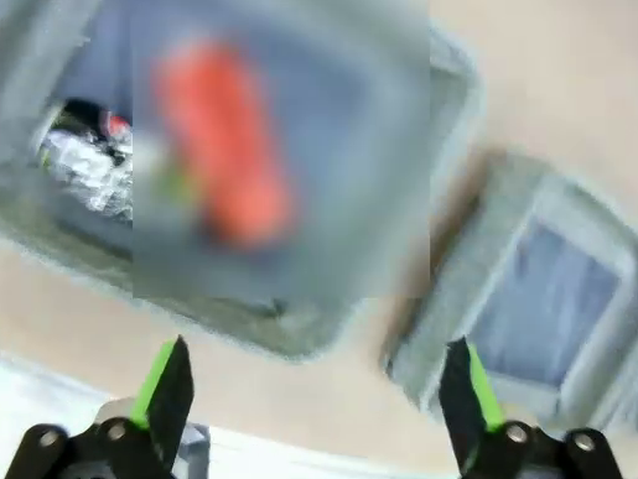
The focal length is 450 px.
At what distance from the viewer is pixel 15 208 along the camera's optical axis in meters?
0.249

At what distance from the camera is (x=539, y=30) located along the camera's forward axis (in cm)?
34.0

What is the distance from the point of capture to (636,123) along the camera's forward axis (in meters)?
0.392

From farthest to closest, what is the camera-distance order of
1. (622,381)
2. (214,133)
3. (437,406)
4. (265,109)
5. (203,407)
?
(622,381) > (203,407) > (437,406) > (265,109) > (214,133)

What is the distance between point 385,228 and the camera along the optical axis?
0.274m

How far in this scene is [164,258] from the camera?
30.3 centimetres

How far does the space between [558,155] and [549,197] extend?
0.143 ft

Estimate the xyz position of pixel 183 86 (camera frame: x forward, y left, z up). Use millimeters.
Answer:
(249, 79, 91)

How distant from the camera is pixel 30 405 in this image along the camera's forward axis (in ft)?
1.412

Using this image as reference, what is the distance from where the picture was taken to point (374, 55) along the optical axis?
0.297 meters

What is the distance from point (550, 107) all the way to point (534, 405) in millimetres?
318

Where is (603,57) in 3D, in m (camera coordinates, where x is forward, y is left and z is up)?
(0.362, -0.288, 0.181)

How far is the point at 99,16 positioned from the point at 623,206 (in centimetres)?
52.2

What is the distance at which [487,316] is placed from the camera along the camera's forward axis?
1.299 feet

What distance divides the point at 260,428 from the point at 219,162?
0.801 ft

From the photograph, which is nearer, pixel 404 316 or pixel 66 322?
pixel 66 322

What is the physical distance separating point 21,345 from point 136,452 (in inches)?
11.87

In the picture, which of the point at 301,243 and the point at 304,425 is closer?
the point at 301,243

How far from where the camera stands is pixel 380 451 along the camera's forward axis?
0.418 metres

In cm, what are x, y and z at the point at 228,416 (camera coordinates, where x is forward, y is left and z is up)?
(36.6, 7.7, -15.4)

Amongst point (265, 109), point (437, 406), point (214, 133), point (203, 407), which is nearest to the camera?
point (214, 133)

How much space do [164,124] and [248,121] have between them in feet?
0.174

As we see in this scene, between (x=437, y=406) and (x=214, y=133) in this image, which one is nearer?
(x=214, y=133)
